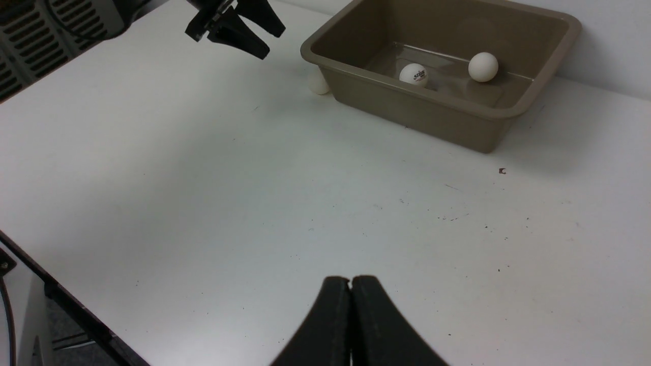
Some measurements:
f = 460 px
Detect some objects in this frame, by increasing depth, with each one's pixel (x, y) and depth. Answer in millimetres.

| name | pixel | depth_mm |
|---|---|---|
| white ping pong ball | [483, 66] | 641 |
| white ping pong ball | [413, 73] | 644 |
| brown plastic bin | [361, 52] | 711 |

